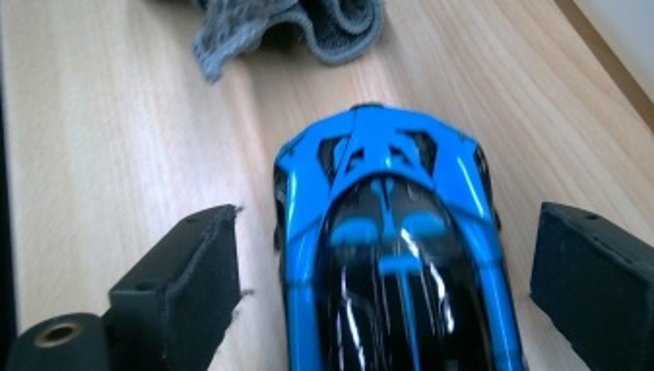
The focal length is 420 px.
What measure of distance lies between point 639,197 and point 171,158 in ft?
0.569

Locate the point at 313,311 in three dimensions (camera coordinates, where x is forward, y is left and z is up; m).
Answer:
(0.108, 0.003, -0.033)

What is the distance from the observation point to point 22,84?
0.584ft

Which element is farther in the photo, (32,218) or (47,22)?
(47,22)

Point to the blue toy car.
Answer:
(394, 286)

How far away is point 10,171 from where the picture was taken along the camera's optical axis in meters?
0.162

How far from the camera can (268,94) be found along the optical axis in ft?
0.565

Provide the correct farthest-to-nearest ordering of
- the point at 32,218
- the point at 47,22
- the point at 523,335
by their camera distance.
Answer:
the point at 47,22, the point at 32,218, the point at 523,335

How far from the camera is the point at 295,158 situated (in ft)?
0.424

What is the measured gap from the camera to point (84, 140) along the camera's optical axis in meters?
0.166

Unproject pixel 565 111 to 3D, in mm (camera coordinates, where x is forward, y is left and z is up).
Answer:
(163, -95, 29)

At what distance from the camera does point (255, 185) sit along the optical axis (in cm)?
15.6

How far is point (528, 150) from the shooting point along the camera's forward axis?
0.157 m

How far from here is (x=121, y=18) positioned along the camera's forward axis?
191 millimetres

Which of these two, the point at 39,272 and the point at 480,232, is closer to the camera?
the point at 480,232

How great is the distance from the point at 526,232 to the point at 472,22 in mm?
97

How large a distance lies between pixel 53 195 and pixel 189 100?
6.0cm
